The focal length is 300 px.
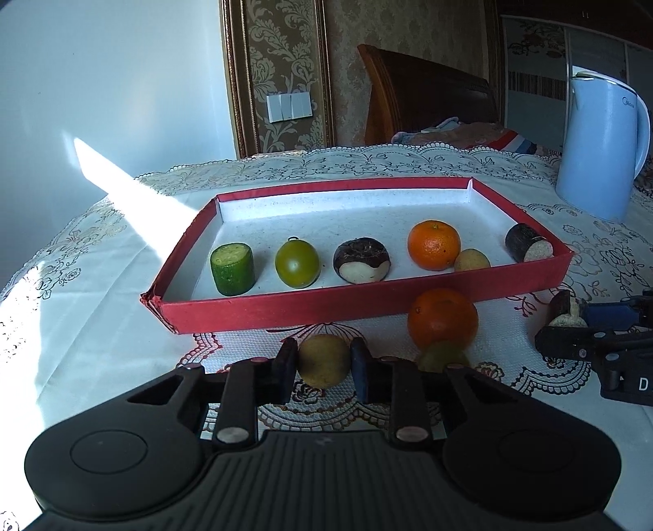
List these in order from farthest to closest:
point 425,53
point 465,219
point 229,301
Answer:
point 425,53, point 465,219, point 229,301

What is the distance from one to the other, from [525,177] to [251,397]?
603mm

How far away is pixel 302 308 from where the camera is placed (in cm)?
18.3

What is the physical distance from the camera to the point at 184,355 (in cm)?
17.7

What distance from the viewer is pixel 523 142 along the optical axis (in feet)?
5.135

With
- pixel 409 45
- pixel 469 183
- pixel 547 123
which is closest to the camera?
pixel 469 183

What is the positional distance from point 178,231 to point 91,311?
154 millimetres

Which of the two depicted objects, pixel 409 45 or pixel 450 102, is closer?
pixel 409 45

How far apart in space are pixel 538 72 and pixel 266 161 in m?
3.616

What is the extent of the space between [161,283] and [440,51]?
6.759 ft

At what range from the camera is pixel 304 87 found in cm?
89.2

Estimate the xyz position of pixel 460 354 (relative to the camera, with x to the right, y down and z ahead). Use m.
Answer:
(0.069, 0.041, 0.137)

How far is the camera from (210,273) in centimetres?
25.2

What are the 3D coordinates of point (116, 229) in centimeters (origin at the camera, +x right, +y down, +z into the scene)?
(-30.2, -6.2, 37.2)

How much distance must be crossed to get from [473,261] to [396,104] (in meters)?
1.174

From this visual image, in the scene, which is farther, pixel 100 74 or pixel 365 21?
pixel 365 21

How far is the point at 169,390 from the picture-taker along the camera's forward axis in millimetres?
84

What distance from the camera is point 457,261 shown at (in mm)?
211

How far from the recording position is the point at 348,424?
0.137 meters

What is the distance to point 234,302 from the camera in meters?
0.173

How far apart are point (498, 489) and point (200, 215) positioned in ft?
1.001

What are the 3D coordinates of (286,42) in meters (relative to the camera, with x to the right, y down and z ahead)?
(-0.114, -0.733, 0.769)
